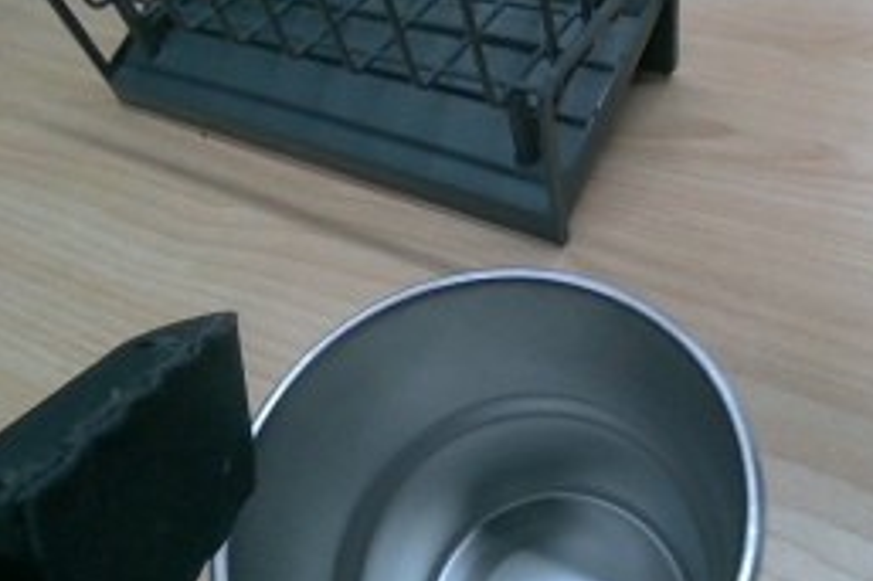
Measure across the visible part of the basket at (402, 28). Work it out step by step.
Actual size ≈ 24.5 cm
Edges: (96, 62), (674, 62)
Apparent size = 674 - 96 = 578 px
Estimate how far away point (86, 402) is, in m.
0.067
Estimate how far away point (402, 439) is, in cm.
14.6
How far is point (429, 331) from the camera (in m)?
0.133
